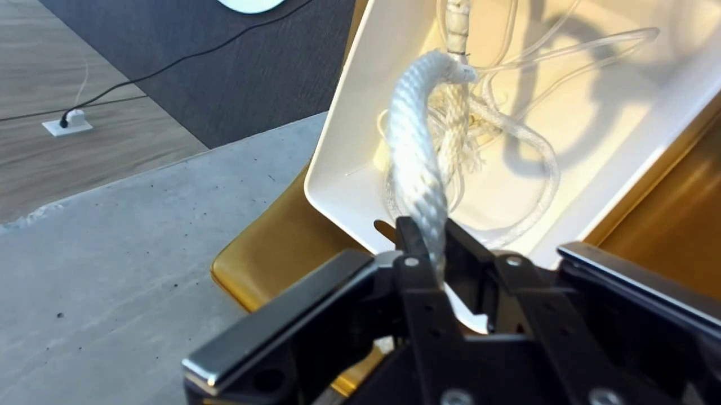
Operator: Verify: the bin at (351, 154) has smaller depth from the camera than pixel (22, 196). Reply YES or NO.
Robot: YES
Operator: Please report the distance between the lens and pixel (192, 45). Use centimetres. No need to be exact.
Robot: about 177 centimetres
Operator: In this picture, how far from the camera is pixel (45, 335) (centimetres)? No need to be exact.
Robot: about 51 centimetres
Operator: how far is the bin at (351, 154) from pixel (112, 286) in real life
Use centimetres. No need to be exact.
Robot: about 39 centimetres
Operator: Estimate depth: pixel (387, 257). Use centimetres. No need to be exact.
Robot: about 13 centimetres
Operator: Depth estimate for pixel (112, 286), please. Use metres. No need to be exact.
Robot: about 0.59 metres
